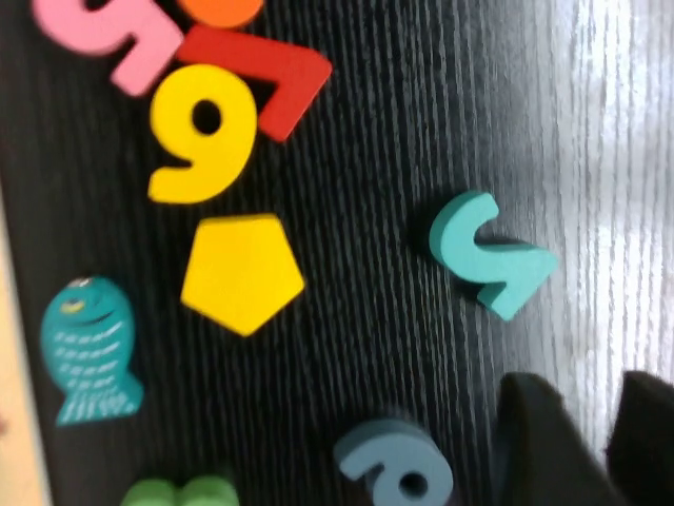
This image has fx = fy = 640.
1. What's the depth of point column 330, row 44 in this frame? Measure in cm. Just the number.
16.3
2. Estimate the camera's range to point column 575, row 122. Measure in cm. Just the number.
17.6
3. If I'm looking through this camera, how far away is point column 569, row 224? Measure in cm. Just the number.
18.1
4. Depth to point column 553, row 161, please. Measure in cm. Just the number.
17.7
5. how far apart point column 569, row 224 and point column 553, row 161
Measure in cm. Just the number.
1.8
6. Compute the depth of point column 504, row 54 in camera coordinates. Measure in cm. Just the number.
17.0
